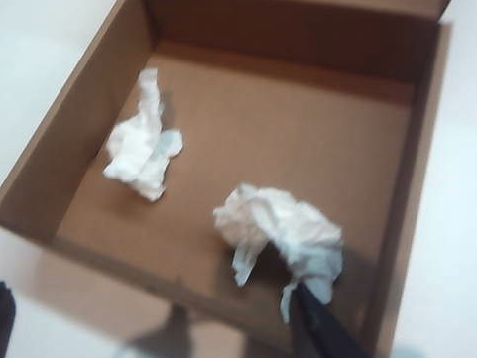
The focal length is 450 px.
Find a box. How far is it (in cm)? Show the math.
Position in the image: (283, 6)
Edge pixels: (91, 45), (432, 128)
Size in pixels = √((432 - 91)² + (128 - 45)²) = 351 px
Actual size ≈ 20.3 cm
Distance = focal length × actual size / size in pixels = 450 × 20.3 / 351 = 26.0 cm
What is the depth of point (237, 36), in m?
0.321
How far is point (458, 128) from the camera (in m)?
0.272
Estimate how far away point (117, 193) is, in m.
0.301
